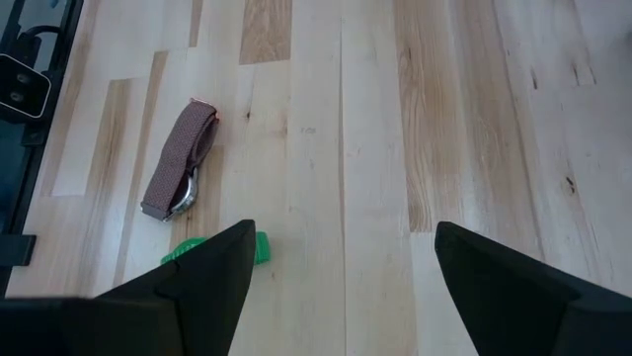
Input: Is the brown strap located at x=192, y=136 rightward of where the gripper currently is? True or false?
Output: false
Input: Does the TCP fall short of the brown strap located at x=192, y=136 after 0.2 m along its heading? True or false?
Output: false
